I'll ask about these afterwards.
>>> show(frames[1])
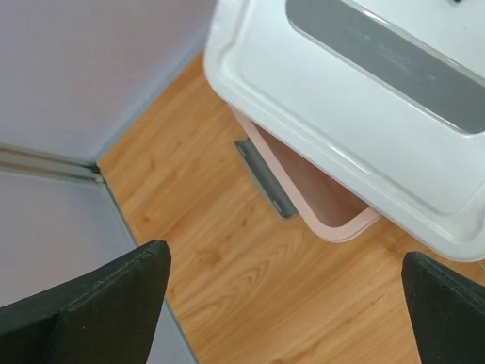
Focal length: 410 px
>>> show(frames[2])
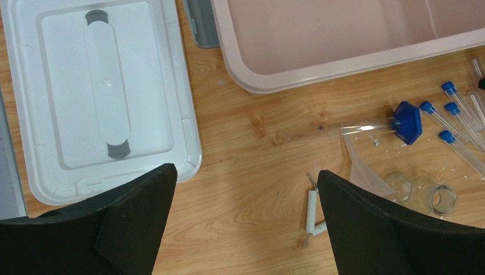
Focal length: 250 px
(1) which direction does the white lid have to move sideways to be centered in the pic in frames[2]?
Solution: Right.
